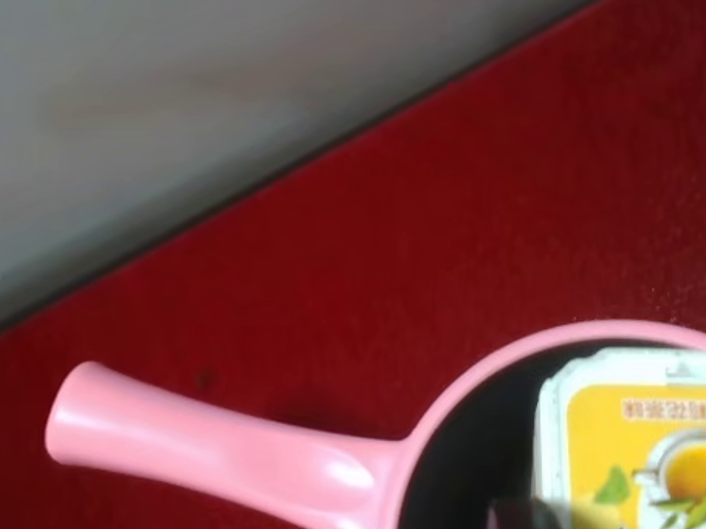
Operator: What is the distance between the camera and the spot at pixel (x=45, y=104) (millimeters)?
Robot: Estimated at 236 millimeters.
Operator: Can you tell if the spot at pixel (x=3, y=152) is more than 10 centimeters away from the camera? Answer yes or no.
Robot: Yes
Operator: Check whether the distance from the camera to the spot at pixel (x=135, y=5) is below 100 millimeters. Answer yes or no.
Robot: No
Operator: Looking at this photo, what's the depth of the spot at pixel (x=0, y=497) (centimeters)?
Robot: It's roughly 28.6 centimeters from the lens.
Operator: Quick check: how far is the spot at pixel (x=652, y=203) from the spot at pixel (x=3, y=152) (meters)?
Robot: That's roughly 0.170 meters.
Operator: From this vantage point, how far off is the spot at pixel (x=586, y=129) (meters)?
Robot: It's 0.266 meters away.
